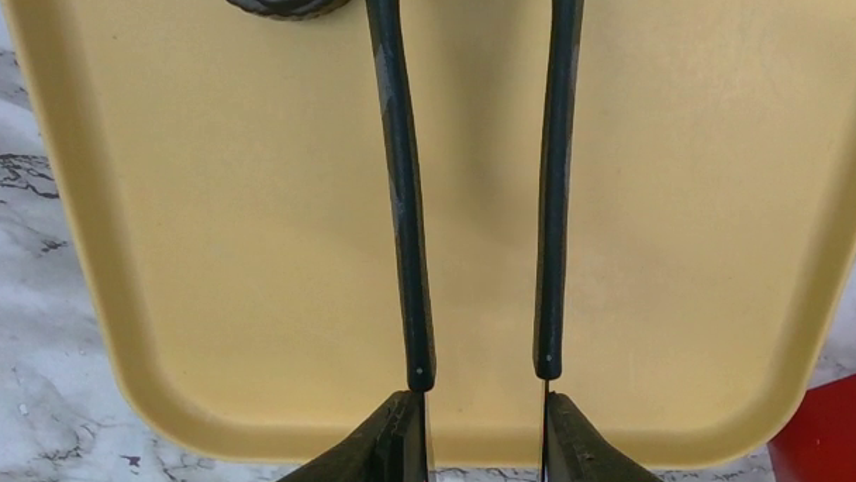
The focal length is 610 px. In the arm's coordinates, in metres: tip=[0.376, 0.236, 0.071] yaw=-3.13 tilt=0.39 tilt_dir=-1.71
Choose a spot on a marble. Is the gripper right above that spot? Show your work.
Marble: at (27, 439)
Spot straight below the gripper: (480, 311)
Offset right in the picture ≈ -0.162 m
Offset up in the picture ≈ -0.046 m
Picture right, in the arm's axes = (cos(yaw), sin(yaw)) = (cos(-3.13), sin(-3.13)) = (-1.000, -0.012)
Picture up, in the arm's axes = (-sin(yaw), cos(yaw)) = (0.012, -1.000)
Move = offset right * picture right + offset up * picture up = -0.162 * (-1.000, -0.012) + (-0.046) * (0.012, -1.000) = (0.161, 0.048) m
Goal = tip + move = (0.376, 0.236) + (0.161, 0.048) = (0.537, 0.284) m
Length of the move = sqrt(0.161^2 + 0.048^2) = 0.168 m
Lined up (within 0.02 m)? 0.168 >= 0.02, so no
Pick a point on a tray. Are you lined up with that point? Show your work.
Tray: at (206, 104)
Spot straight below the gripper: (480, 311)
Offset right in the picture ≈ -0.069 m
Offset up in the picture ≈ 0.065 m
Picture right, in the arm's axes = (cos(yaw), sin(yaw)) = (cos(-3.13), sin(-3.13)) = (-1.000, -0.012)
Picture up, in the arm's axes = (-sin(yaw), cos(yaw)) = (0.012, -1.000)
Move = offset right * picture right + offset up * picture up = -0.069 * (-1.000, -0.012) + 0.065 * (0.012, -1.000) = (0.070, -0.064) m
Goal = tip + move = (0.376, 0.236) + (0.070, -0.064) = (0.446, 0.172) m
Length of the move = sqrt(0.070^2 + (-0.064)^2) = 0.095 m
Lined up (within 0.02 m)? 0.095 >= 0.02, so no
